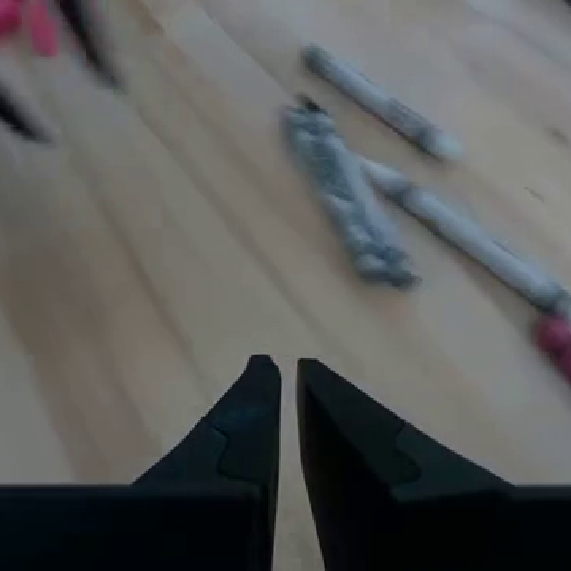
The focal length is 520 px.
the grey crayon seen at x=405, y=119 lateral side:
right
depth at the grey crayon seen at x=405, y=119 (cm):
20
gripper line to the grey crayon seen at x=405, y=119, vertical (wrist cam) (cm; count down as positive):
-5
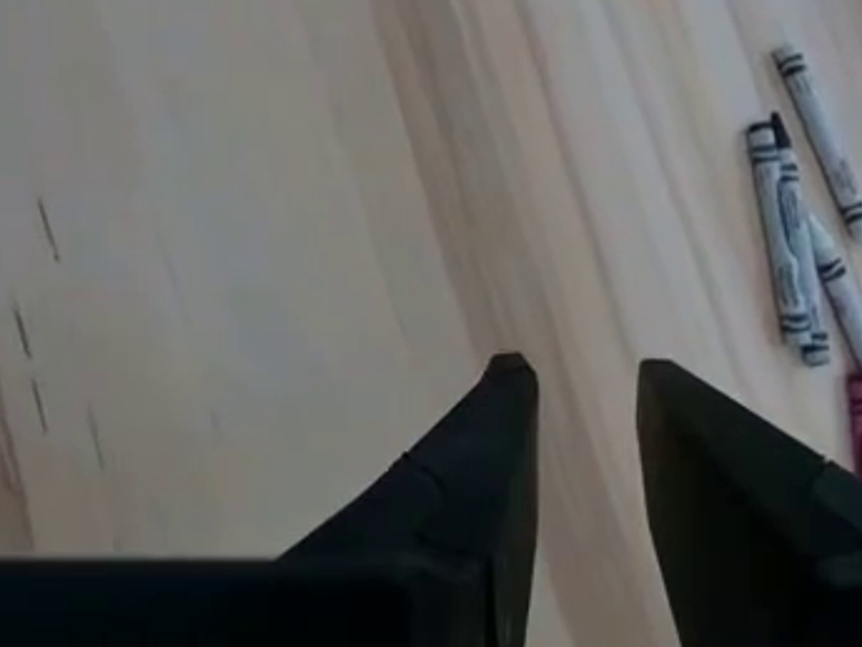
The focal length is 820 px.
the grey crayon seen at x=790, y=61 lateral side:
right
depth at the grey crayon seen at x=790, y=61 (cm):
30
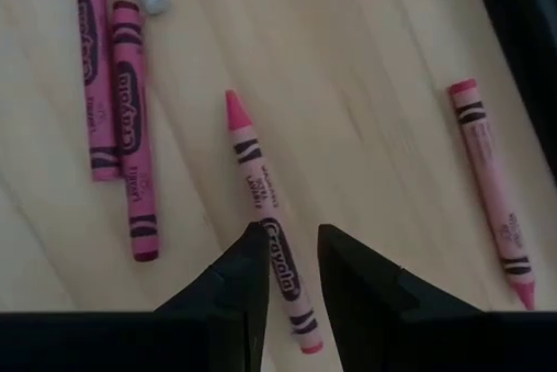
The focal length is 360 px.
the pink crayon seen at x=472, y=117 lateral side:
right
depth at the magenta crayon seen at x=128, y=47 (cm):
11
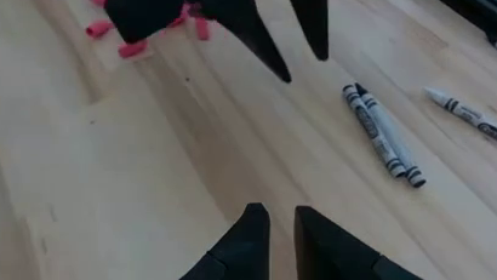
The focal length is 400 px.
the grey crayon seen at x=384, y=150 lateral side:
right
depth at the grey crayon seen at x=384, y=150 (cm):
26
